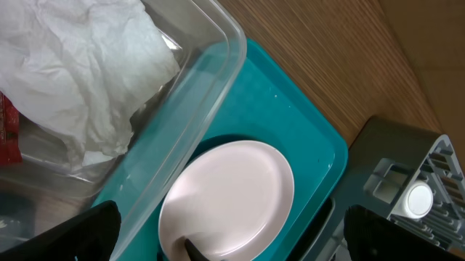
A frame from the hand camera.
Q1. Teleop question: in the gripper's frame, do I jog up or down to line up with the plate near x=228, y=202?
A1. down

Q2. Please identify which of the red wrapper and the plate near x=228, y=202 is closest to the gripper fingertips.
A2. red wrapper

